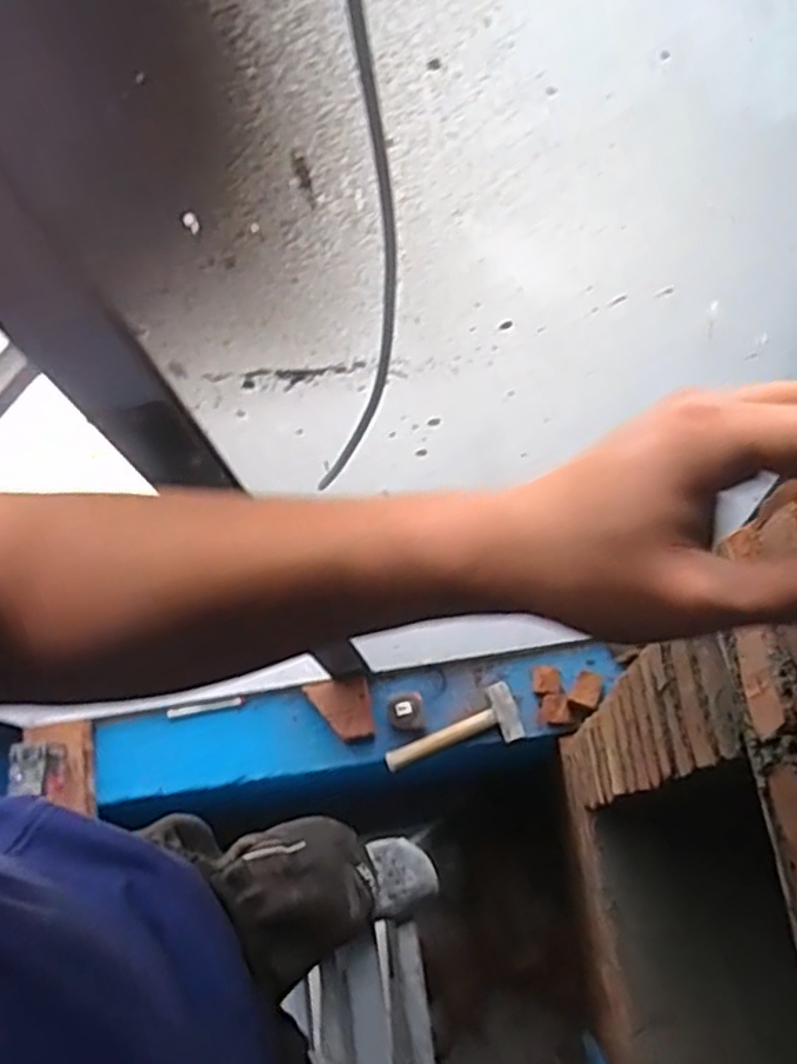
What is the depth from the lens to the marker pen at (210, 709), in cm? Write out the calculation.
Edges: (165, 716), (245, 701)
Physical span across the view ≈ 14.6 cm
Apparent span = √((245 - 165)² + (716 - 701)²) = 81 px
Focal length ≈ 820 px
Depth = focal length × physical span / apparent span = 820 × 14.6 / 81 = 147.8 cm
